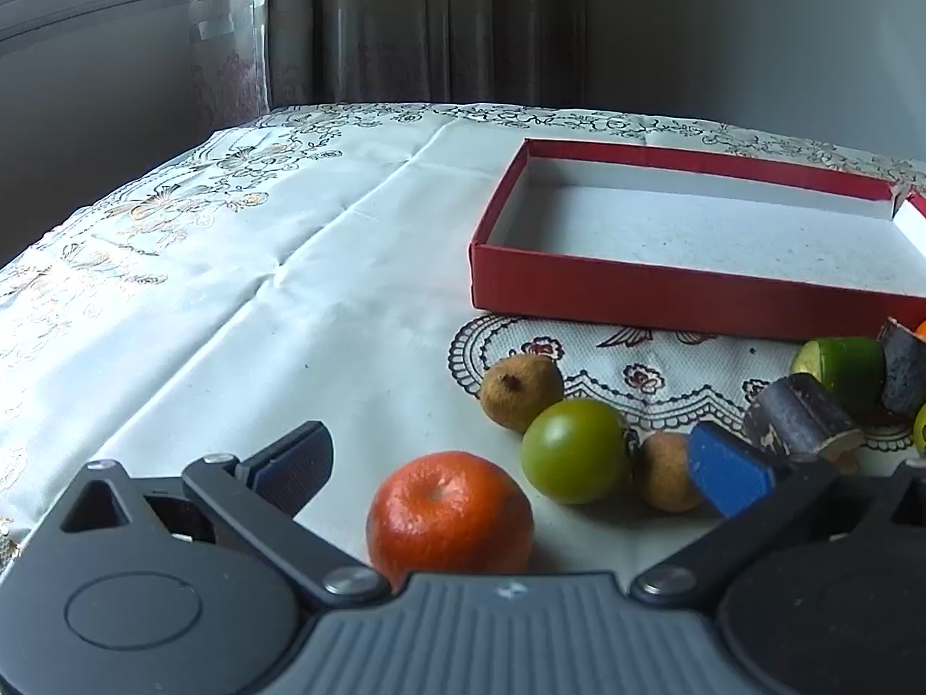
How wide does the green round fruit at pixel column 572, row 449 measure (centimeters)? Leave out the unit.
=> 3.1
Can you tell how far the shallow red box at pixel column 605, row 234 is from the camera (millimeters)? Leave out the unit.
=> 327
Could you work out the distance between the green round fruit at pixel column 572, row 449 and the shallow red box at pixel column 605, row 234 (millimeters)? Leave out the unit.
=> 198
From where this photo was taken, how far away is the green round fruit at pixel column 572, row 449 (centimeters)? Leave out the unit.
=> 15.2
